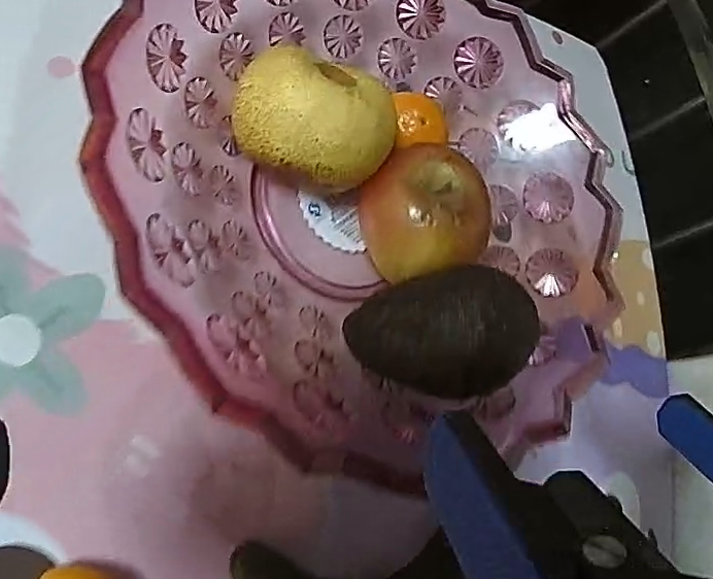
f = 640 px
Question: Does the surface at 712,103 fall at a range of less than 1 meter from the camera? Reply YES or NO.
Answer: YES

Question: If you measured straight from the surface at 511,114 to the surface at 712,103 with a ruler, what would you get in m? Reply in plain English.
Answer: A straight line from the surface at 511,114 to the surface at 712,103 would be 0.326 meters long.

Question: What's the distance from my viewpoint to the surface at 645,373 in m? Reply in plain English.
Answer: The surface at 645,373 lies at roughly 0.431 meters from the camera.

Question: 0.4 meters: is the surface at 408,192 farther than that from the camera? Reply YES or NO.
Answer: NO

Question: Estimate the distance between the camera and the surface at 681,183. Give it in m. Reply in plain English.
Answer: Seen from the camera, the surface at 681,183 lies at a depth of 0.568 meters.

